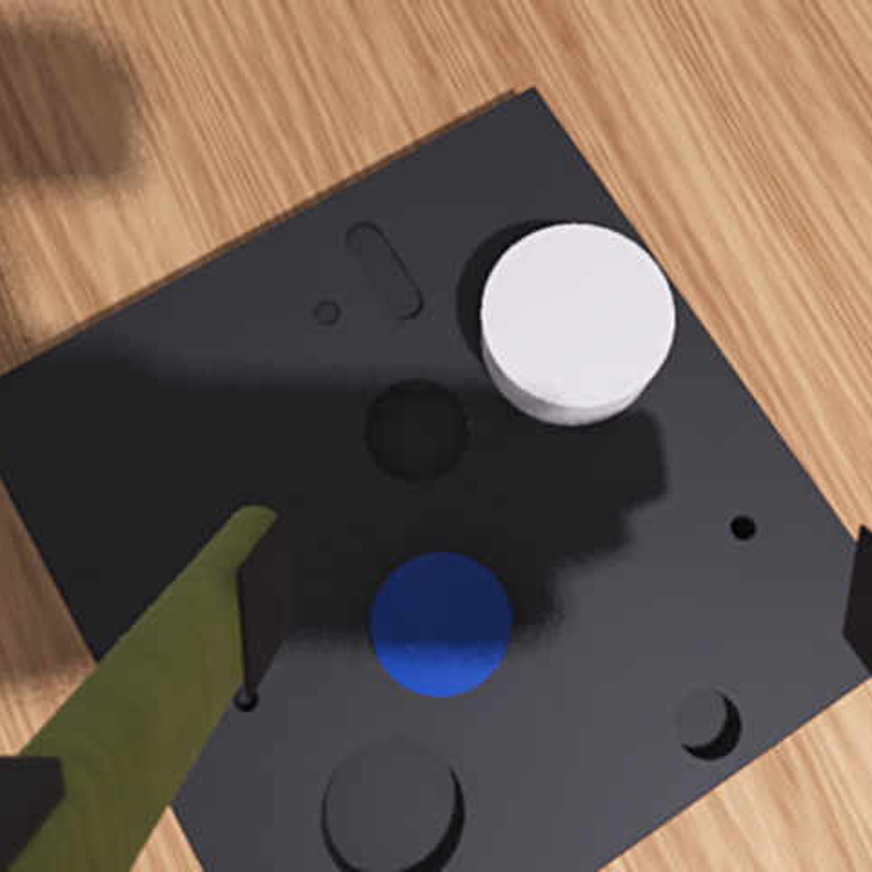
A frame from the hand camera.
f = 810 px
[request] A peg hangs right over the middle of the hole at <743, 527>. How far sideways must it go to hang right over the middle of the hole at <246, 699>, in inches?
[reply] 5.9 inches
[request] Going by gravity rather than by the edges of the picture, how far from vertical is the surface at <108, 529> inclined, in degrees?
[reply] 90°
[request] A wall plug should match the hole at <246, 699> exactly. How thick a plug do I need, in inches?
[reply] 0.3 inches
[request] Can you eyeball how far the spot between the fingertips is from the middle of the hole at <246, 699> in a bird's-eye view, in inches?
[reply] 3.4 inches
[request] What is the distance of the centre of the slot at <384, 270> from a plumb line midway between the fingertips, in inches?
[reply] 4.2 inches
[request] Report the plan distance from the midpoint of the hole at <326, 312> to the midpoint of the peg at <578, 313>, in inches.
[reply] 2.9 inches
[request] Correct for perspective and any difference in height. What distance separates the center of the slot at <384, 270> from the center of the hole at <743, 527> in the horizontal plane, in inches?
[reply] 5.2 inches
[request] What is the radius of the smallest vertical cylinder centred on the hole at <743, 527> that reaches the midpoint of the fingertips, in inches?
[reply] 2.5 inches
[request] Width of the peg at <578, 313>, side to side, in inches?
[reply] 2.1 inches
